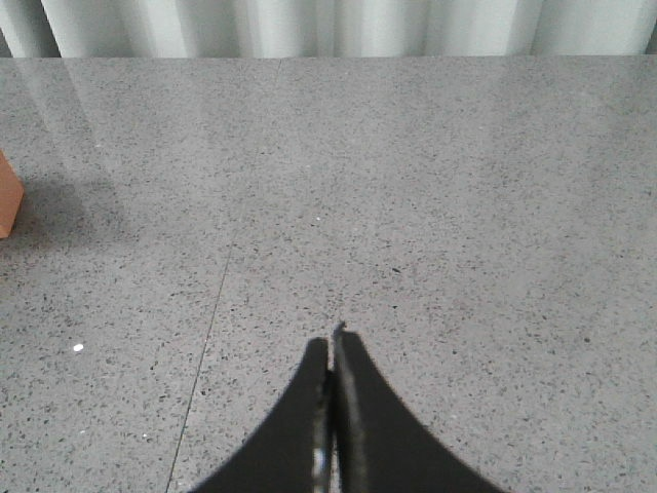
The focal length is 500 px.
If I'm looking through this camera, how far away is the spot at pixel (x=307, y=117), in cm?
52.0
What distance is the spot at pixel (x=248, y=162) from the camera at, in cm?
46.3
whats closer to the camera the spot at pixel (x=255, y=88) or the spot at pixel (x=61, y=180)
spot at pixel (x=61, y=180)
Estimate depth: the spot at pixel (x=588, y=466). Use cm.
25.9
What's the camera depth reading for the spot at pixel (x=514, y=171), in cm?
44.5
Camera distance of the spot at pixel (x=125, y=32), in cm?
65.0
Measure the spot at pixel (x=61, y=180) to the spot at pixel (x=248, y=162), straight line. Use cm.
16.4
